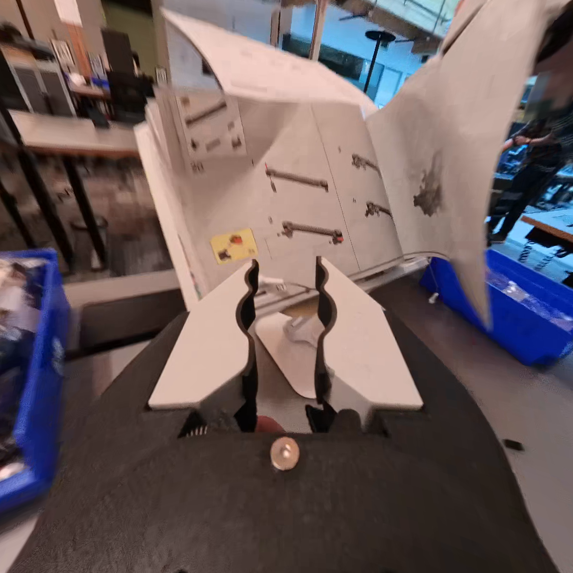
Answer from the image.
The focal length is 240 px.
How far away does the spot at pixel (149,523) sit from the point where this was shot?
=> Estimated at 41 mm.
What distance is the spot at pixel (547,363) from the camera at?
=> Estimated at 443 mm.
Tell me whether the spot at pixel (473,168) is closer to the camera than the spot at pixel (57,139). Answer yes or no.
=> yes
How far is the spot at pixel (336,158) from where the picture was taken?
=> Depth: 265 mm.
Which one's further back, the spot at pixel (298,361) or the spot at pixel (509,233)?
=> The spot at pixel (509,233) is further away.
